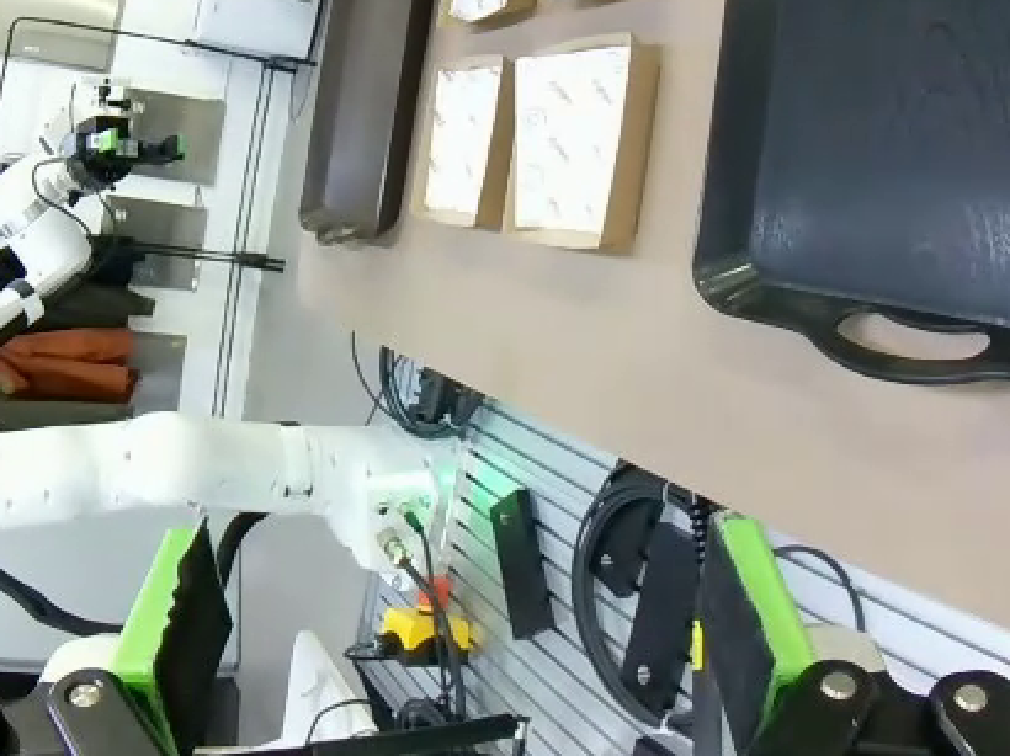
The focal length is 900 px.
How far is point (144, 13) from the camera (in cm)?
398.5
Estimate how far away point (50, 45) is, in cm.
380.4
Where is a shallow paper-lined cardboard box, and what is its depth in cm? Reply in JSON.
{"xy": [626, 124], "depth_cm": 57.6}
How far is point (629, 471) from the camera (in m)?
0.77
